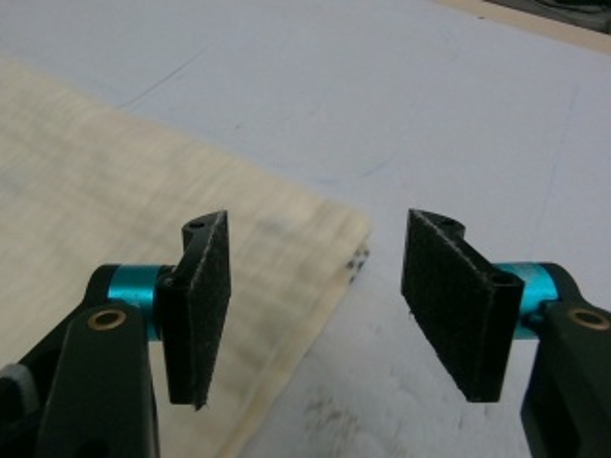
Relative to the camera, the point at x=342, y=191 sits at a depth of one hundred ninety-one millimetres.
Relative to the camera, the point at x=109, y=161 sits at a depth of one hundred ninety-two millimetres.
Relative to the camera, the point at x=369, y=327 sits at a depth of one hundred fifty-three millimetres.
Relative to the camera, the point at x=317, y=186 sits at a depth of one hundred ninety-two millimetres.
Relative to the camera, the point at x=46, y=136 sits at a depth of one hundred ninety-eight millimetres.
